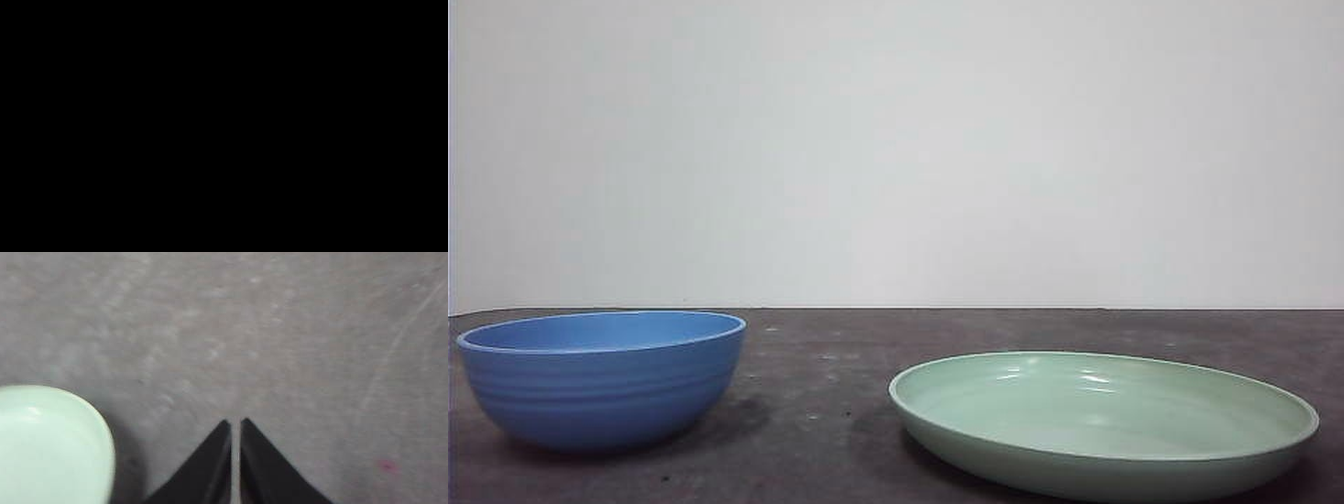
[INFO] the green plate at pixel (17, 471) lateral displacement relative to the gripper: 145 mm to the left
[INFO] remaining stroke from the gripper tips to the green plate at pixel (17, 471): 122 mm
